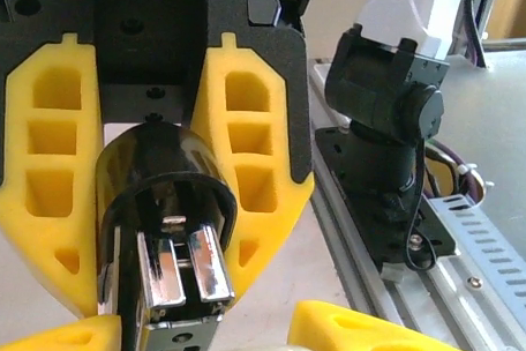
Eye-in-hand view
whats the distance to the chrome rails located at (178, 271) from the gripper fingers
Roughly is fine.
About 2 cm.

